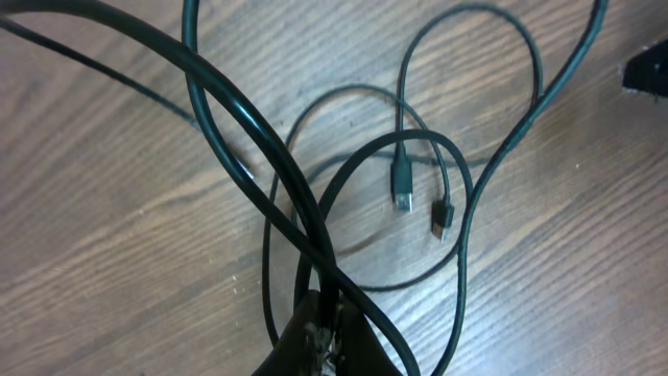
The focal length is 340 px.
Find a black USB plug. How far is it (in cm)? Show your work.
Location: (442, 208)
Edges: (440, 239), (443, 200)
Size in pixels = sqrt((443 - 440)^2 + (239 - 200)^2) = 39 px
Real size ≈ 3.1 cm
Distance = focal length * real size / size in pixels = 340 * 3.1 / 39 = 27.0 cm
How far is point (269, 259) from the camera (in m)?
0.269
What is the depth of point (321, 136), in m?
0.260
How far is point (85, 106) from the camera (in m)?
0.251
